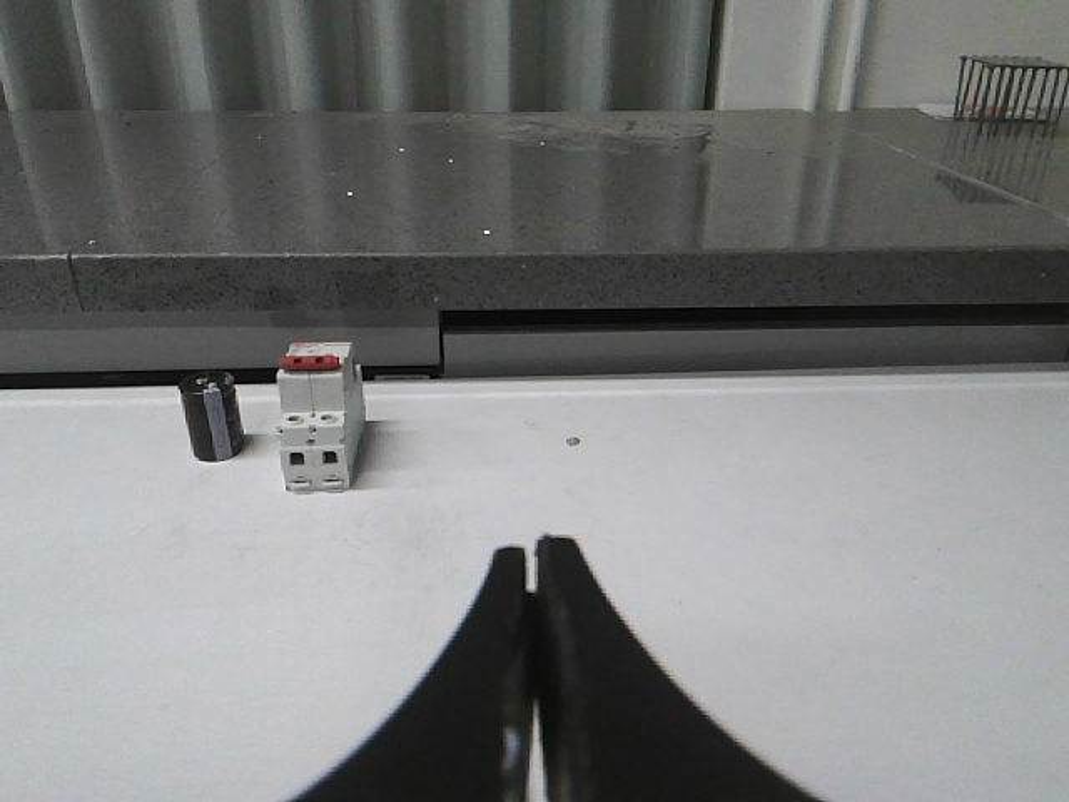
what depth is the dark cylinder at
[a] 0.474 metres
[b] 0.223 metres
[a]
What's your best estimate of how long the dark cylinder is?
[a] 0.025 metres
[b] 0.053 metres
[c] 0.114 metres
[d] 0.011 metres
[b]
